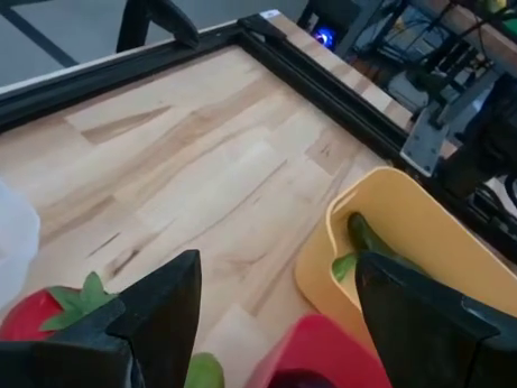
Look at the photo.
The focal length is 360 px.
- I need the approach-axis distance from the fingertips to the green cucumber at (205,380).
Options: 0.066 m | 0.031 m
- 0.066 m
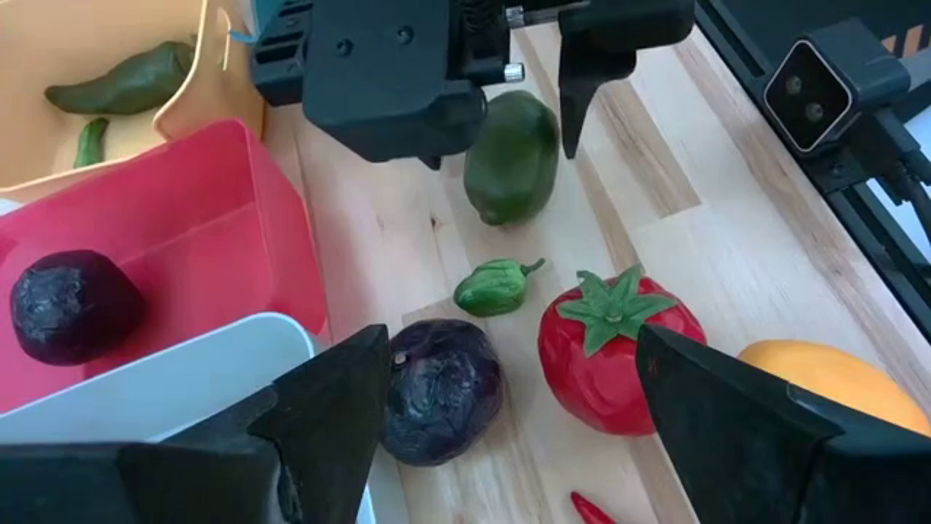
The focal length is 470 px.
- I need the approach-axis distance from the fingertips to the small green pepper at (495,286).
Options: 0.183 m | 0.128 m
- 0.128 m
